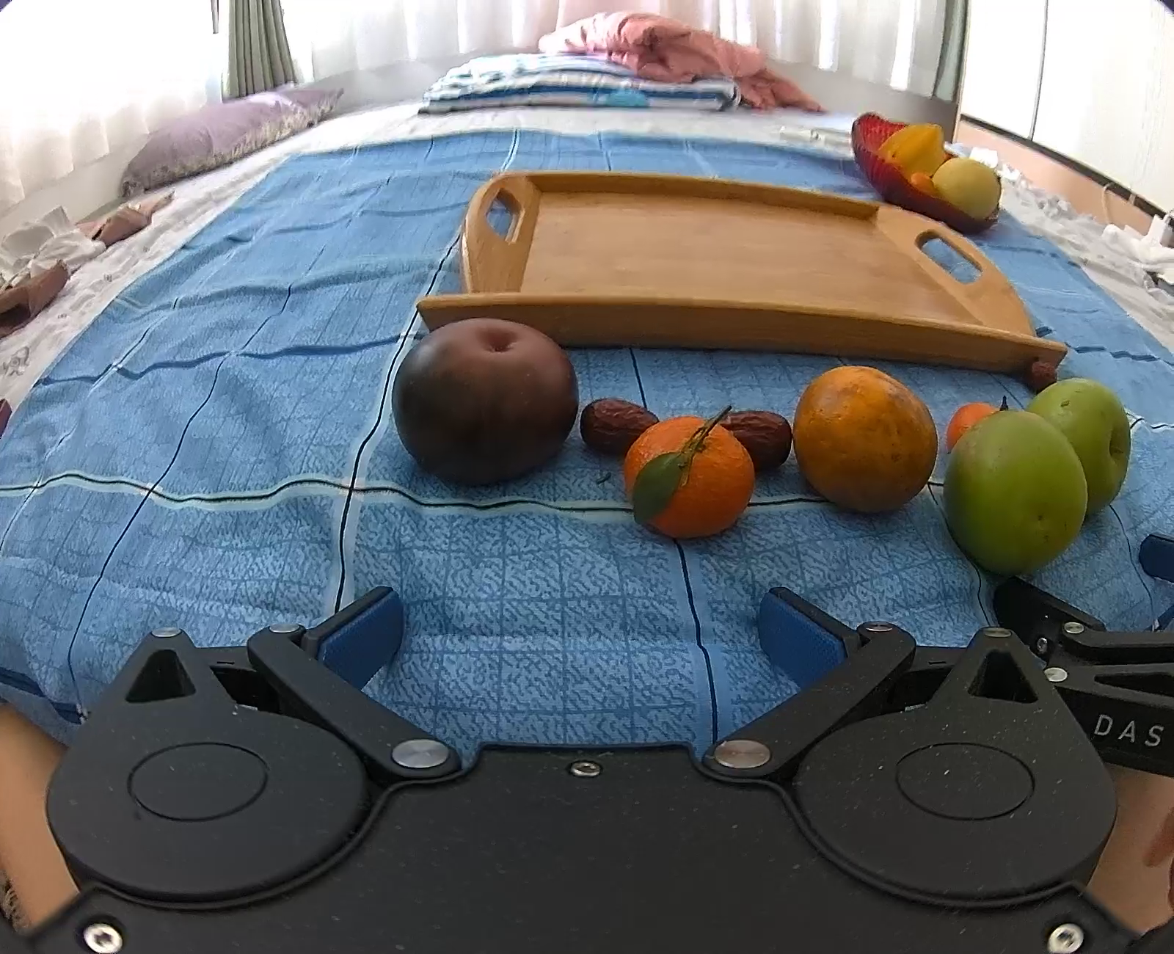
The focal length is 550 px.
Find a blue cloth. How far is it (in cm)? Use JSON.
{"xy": [205, 468], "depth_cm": 19.0}
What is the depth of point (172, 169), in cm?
86.1
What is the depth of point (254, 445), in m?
0.199
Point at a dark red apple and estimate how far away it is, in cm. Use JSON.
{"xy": [486, 395], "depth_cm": 16.6}
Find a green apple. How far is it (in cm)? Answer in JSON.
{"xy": [1017, 498], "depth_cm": 13.4}
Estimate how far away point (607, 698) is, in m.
0.128
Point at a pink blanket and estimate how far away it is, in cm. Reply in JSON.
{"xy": [666, 51], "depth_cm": 93.9}
